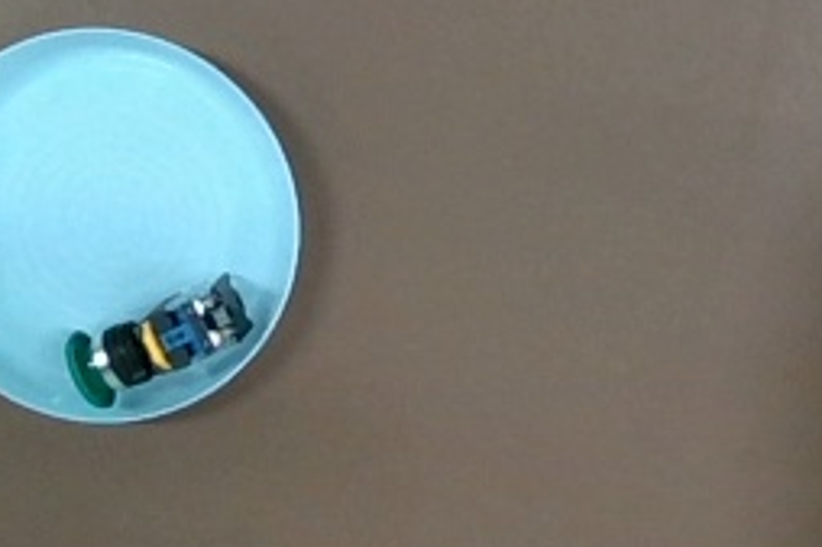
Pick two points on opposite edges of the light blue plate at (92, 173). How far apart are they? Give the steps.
Physical span ≈ 18.2 cm
Edge pixels: (100, 30), (100, 422)
Span in the image = 422 − 30 = 392 px
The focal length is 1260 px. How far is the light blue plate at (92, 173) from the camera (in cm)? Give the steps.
Distance = focal length × physical span ÷ span in the image = 1260 × 18.2 ÷ 392 = 58.5 cm
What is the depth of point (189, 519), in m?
0.612
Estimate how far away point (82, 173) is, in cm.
59.5
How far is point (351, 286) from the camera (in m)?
0.603
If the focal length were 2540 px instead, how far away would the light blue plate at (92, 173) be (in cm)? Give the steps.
Distance = focal length × physical span ÷ span in the image = 2540 × 18.2 ÷ 392 = 117.9 cm
